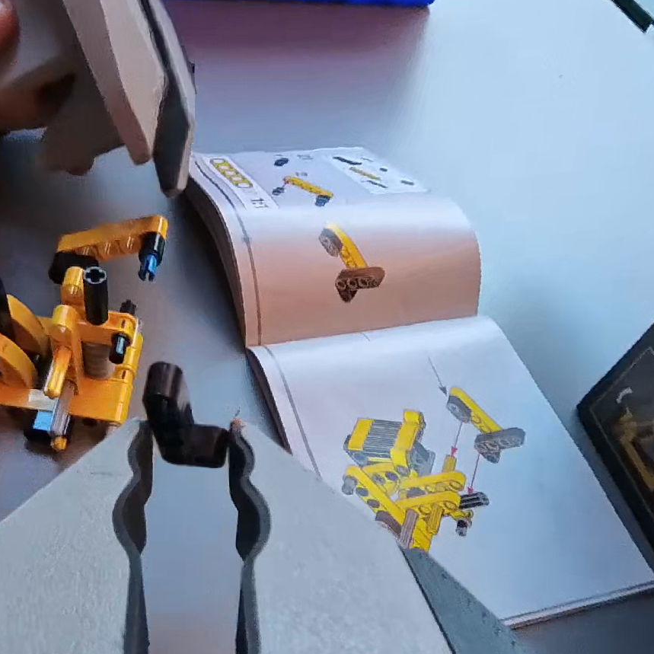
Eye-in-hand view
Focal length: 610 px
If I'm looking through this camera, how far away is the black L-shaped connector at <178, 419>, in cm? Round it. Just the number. 13
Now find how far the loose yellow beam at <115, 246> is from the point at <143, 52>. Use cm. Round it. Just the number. 5
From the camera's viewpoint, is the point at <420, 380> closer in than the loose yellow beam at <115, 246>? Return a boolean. false
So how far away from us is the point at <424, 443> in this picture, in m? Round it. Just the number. 0.22
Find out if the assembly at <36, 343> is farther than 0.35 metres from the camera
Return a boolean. false
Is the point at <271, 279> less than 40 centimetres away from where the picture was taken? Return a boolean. true
